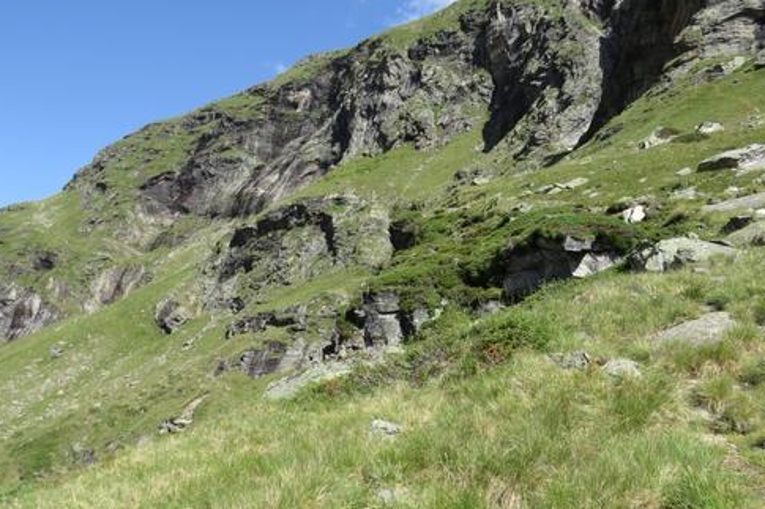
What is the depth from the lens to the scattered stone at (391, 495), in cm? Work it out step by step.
Edge pixels: (377, 496), (409, 494)
Real size across the view ≈ 32.5 cm
Size in the image = √((409 - 377)² + (496 - 494)²) = 32 px
Focal length ≈ 590 px
Depth = focal length · real size / size in the image = 590 · 32.5 / 32 = 599.2 cm
